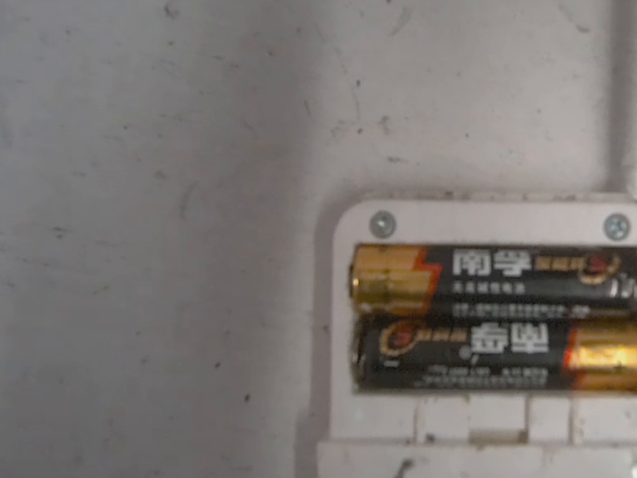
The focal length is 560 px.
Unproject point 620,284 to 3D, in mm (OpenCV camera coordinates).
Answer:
(44, 6, 74)

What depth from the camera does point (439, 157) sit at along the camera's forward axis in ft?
0.321

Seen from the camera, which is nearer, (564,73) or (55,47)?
(564,73)

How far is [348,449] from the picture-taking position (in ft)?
0.273

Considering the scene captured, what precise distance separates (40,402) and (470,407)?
7.7cm

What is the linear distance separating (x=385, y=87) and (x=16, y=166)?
2.63 inches

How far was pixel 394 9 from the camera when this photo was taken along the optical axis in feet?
0.330

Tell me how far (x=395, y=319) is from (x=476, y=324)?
1.2 cm

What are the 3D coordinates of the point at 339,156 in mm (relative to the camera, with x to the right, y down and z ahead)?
(5, -13, 103)

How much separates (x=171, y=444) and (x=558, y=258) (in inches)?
2.91

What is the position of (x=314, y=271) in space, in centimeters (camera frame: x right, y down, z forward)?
(0.1, 0.6, 10.4)

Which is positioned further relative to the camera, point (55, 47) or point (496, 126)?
point (55, 47)

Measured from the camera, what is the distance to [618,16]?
0.293ft

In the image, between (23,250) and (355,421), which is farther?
(23,250)

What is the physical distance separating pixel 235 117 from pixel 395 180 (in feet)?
0.100

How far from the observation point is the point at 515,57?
0.094 meters

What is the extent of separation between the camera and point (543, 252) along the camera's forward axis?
7.9cm

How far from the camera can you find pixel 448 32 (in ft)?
0.321

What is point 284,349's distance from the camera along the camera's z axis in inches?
4.12

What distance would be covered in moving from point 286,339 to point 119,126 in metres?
0.046

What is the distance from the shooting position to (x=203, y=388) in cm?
10.8
